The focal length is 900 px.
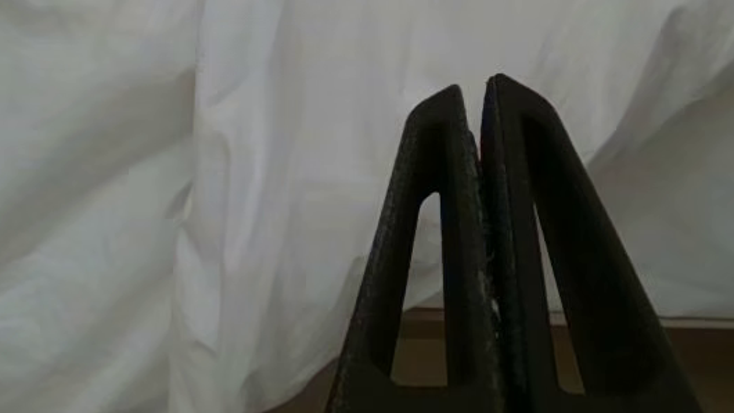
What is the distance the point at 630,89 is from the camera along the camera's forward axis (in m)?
0.372

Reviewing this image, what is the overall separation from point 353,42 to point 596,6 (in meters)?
0.104

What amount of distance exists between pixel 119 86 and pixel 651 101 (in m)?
0.249

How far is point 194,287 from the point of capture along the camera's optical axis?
40.8 cm

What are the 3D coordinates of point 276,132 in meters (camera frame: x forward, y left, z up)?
(0.377, 0.038, 0.031)

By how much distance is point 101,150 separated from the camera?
17.57 inches

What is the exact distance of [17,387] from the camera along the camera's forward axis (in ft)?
1.549

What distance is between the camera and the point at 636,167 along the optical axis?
46.7cm

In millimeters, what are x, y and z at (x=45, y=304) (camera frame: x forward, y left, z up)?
(462, 163, -49)

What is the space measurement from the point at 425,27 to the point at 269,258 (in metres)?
0.119

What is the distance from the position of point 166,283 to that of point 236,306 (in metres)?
0.083

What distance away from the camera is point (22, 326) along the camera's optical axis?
1.525ft

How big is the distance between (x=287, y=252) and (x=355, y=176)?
0.043 m

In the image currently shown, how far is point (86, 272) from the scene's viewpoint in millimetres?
458

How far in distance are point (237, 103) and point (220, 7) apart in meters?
0.050

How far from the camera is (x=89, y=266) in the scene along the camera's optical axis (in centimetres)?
45.8

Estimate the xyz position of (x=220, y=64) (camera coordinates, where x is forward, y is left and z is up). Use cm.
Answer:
(39.3, 6.4, 6.3)

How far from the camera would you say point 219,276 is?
1.274 feet
